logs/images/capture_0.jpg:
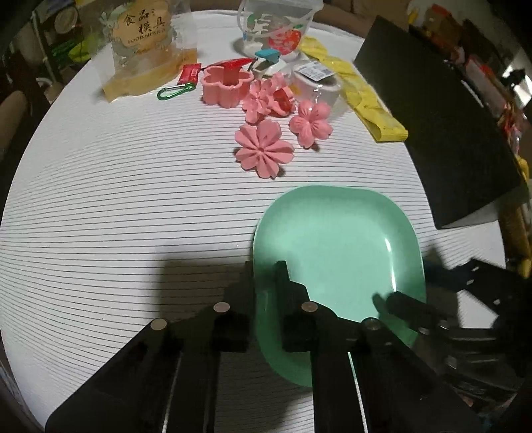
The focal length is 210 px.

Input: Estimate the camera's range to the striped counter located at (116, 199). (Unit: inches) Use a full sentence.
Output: The striped counter located at (116, 199) sits 5.1 inches from the camera.
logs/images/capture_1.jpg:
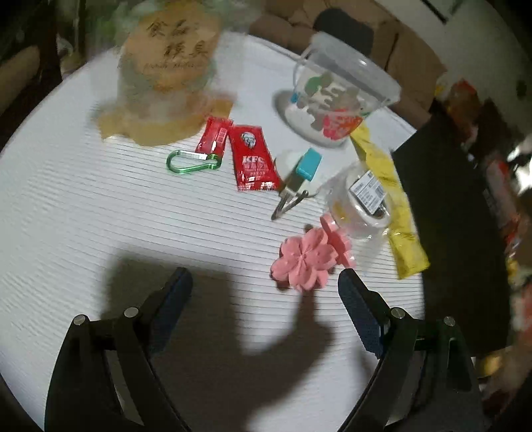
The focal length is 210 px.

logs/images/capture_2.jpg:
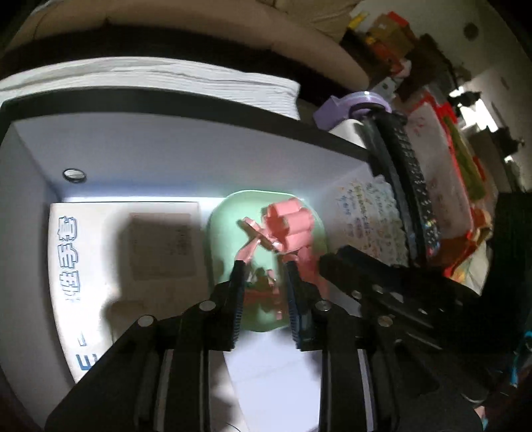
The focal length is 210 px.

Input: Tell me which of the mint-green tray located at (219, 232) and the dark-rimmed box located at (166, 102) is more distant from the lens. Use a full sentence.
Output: Between the mint-green tray located at (219, 232) and the dark-rimmed box located at (166, 102), the greater distance from the camera belongs to the mint-green tray.
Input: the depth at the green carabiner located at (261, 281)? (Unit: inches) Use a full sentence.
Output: The scene depth at the green carabiner located at (261, 281) is 6.9 inches.
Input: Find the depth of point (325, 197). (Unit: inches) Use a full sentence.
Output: The image puts point (325, 197) at a depth of 8.9 inches.
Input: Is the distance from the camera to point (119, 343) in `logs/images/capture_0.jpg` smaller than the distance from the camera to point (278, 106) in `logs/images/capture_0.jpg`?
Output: yes
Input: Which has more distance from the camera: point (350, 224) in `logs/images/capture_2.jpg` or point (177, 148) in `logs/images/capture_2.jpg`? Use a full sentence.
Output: Comparing how far point (177, 148) in `logs/images/capture_2.jpg` and point (350, 224) in `logs/images/capture_2.jpg` are from the camera, the farther is point (350, 224) in `logs/images/capture_2.jpg`.
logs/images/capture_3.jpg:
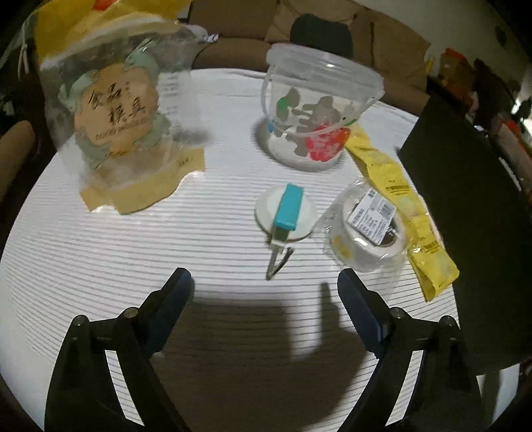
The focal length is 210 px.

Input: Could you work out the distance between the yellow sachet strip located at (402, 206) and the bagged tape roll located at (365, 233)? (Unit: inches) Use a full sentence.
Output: The distance from the yellow sachet strip located at (402, 206) to the bagged tape roll located at (365, 233) is 3.6 inches.
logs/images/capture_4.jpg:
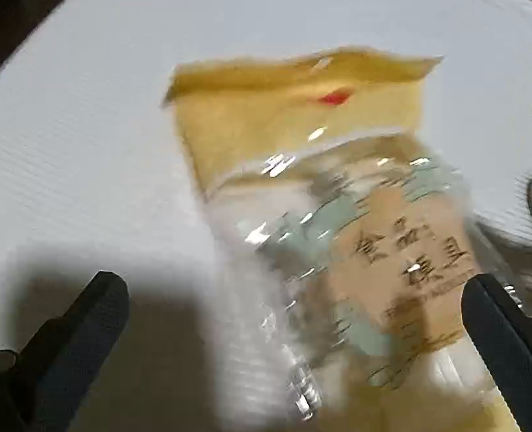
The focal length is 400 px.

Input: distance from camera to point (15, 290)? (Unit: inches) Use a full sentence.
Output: Measured from the camera, point (15, 290) is 5.5 inches away.
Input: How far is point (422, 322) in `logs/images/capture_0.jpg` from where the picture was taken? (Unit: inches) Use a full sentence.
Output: Seen from the camera, point (422, 322) in `logs/images/capture_0.jpg` lies at a depth of 3.3 inches.
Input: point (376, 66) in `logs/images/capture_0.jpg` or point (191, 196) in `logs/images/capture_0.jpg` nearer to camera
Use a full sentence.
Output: Point (376, 66) in `logs/images/capture_0.jpg` and point (191, 196) in `logs/images/capture_0.jpg` differ in depth, and the closer of them is point (191, 196) in `logs/images/capture_0.jpg`.
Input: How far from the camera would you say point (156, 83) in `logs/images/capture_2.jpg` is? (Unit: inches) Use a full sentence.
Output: The depth of point (156, 83) in `logs/images/capture_2.jpg` is 7.6 inches.
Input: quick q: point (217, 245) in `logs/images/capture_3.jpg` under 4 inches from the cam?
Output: no
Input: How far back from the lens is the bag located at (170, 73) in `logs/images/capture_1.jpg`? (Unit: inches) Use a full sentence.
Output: The bag located at (170, 73) in `logs/images/capture_1.jpg` lies at roughly 4.0 inches from the camera.
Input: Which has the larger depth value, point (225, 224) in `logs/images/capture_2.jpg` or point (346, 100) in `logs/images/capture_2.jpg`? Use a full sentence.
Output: Measured from the camera, the farther of point (225, 224) in `logs/images/capture_2.jpg` and point (346, 100) in `logs/images/capture_2.jpg` is point (346, 100) in `logs/images/capture_2.jpg`.
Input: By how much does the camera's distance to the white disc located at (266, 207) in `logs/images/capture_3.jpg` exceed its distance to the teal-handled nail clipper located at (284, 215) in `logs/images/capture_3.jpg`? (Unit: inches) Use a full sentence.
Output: From the camera, the white disc located at (266, 207) in `logs/images/capture_3.jpg` is more distant than the teal-handled nail clipper located at (284, 215) in `logs/images/capture_3.jpg` by 1.4 inches.
